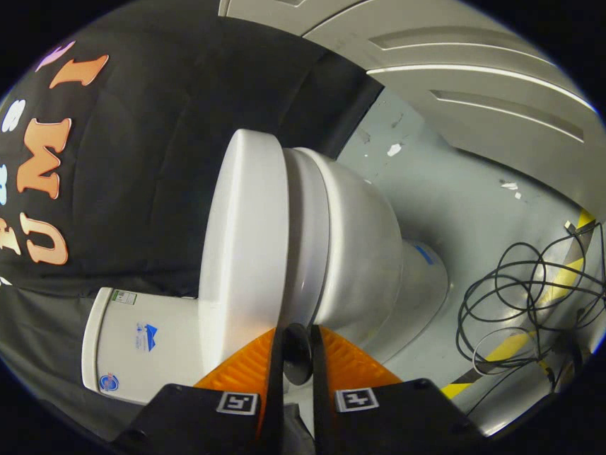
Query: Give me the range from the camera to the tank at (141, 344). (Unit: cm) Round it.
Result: 36
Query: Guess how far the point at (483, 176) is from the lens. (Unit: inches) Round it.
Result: 19
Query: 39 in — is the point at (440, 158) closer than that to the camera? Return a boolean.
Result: True
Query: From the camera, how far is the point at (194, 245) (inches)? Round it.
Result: 47
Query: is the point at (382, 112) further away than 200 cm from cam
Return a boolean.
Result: False
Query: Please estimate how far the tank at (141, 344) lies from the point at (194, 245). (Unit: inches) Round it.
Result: 35
